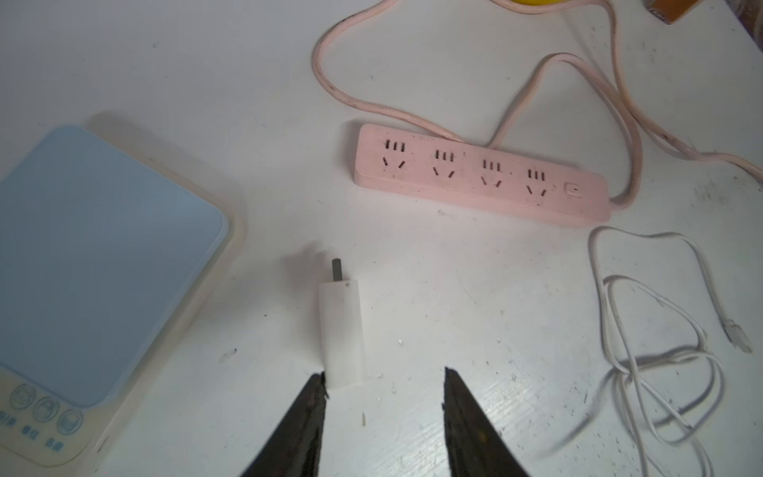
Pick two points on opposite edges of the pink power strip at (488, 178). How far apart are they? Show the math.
Real span ≈ 22.9 cm
Edges: (356, 153), (609, 202)
Span in pixels = √((609 − 356)² + (202 − 153)²) = 258 px
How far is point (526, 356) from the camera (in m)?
0.23
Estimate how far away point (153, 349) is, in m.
0.17
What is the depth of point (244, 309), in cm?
19.9
